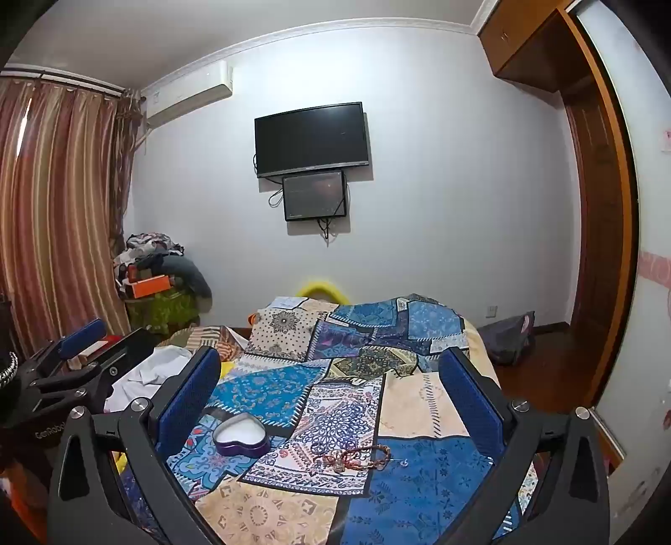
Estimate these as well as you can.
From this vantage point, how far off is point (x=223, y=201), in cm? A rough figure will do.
173 centimeters
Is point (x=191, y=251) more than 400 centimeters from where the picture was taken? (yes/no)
No
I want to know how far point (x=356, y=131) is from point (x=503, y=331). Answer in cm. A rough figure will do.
158 centimeters
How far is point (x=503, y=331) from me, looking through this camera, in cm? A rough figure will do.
137 centimeters
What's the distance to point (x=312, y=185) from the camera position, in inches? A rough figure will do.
61 inches
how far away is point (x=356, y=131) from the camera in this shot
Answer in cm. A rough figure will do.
143 centimeters
